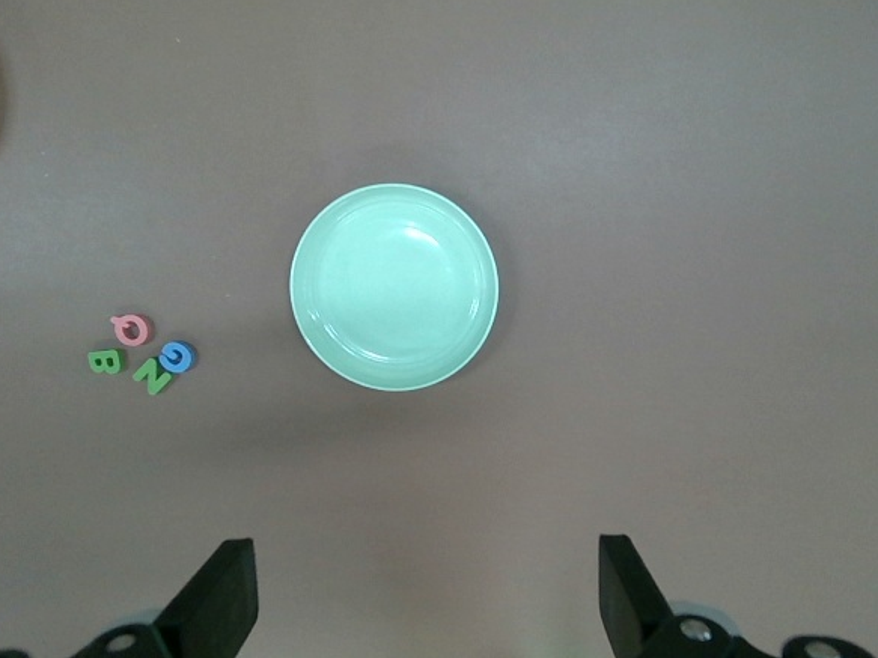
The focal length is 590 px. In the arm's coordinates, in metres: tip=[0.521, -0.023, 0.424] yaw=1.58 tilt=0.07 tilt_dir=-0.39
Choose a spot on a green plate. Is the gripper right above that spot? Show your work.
Green plate: pixel (393, 280)
Spot straight below the gripper: (461, 318)
Error right in the picture ≈ -0.067 m
Error up in the picture ≈ 0.039 m
Picture right, in the arm's axes = (cos(yaw), sin(yaw)) = (cos(1.58), sin(1.58)) = (-0.009, 1.000)
Picture up, in the arm's axes = (-sin(yaw), cos(yaw)) = (-1.000, -0.009)
Move = error right × picture right + error up × picture up = -0.067 × (-0.009, 1.000) + 0.039 × (-1.000, -0.009) = (-0.038, -0.067) m
Target = tip + move = (0.521, -0.023) + (-0.038, -0.067) = (0.483, -0.090) m
Distance to move = √((-0.038)² + (-0.067)²) = 0.077 m
Lined up (within 0.02 m)? 0.077 ≥ 0.02, so no
